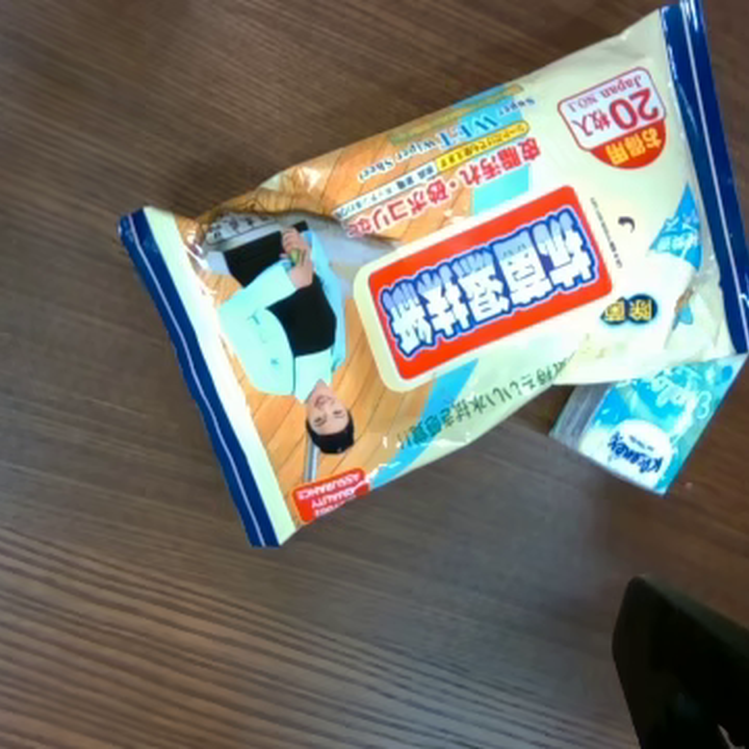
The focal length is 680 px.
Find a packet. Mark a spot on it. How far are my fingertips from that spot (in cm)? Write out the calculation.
Where the fingertips would meet: at (273, 615), depth ≈ 9.5 cm
Packet: at (396, 290), depth ≈ 24.6 cm
Forward = object depth - fingertip depth = 24.6 - 9.5 = 15.1 cm
Right of the fingertips ≈ 4.3 cm
Down from the fingertips ≈ -6.5 cm
Straight-line distance = √(forward² + right² + down²) = √(15.1² + 4.3² + (-6.5)²) = 17.0 cm
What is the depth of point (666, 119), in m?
0.240
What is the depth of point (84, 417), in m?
0.271
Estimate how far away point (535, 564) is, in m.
0.320
